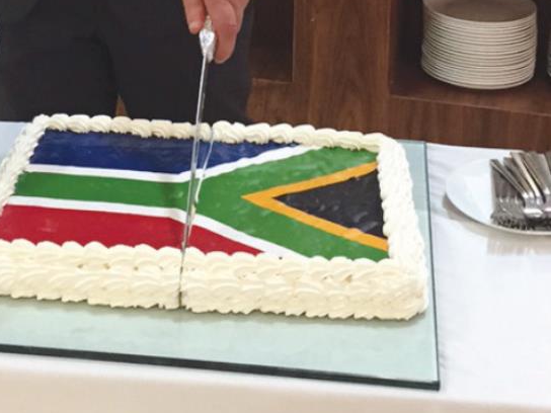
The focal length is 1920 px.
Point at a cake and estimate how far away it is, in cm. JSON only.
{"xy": [240, 224], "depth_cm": 199.4}
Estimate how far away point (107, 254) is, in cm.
192.9
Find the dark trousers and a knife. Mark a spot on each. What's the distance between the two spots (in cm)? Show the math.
Dark trousers: at (104, 57), depth ≈ 262.2 cm
Knife: at (198, 134), depth ≈ 202.4 cm
Offset in the image plane ≈ 15.7 cm
Depth offset = 262.2 − 202.4 = 59.8 cm
Total distance = √(offset in the image plane² + depth offset²) = √(15.7² + 59.8²) = 61.8 cm
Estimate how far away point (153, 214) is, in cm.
201.7
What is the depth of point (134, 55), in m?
2.556
